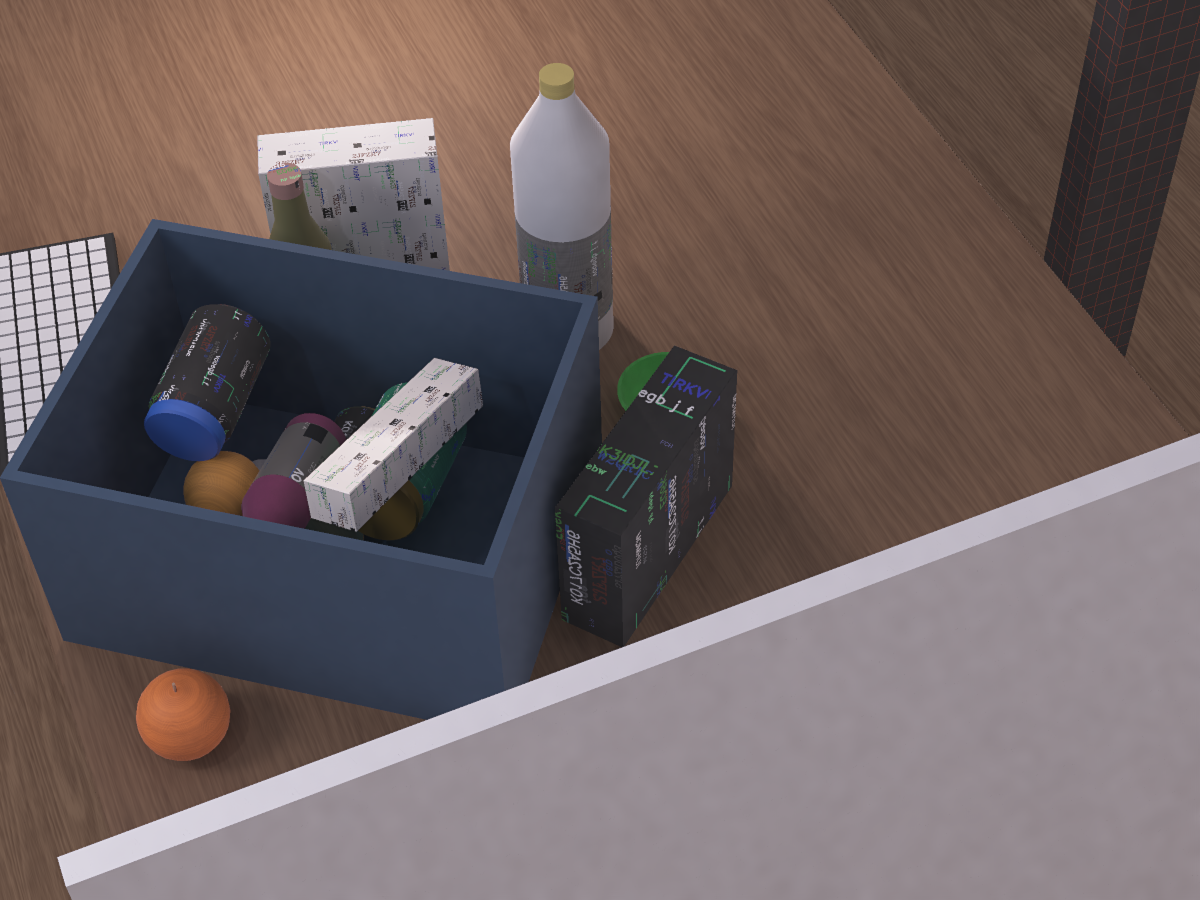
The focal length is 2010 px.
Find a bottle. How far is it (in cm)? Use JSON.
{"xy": [291, 470], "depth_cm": 166.2}
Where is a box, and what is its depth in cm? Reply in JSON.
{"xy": [646, 495], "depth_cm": 161.8}
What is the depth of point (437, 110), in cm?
217.0
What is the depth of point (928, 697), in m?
1.371
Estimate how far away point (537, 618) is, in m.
1.680
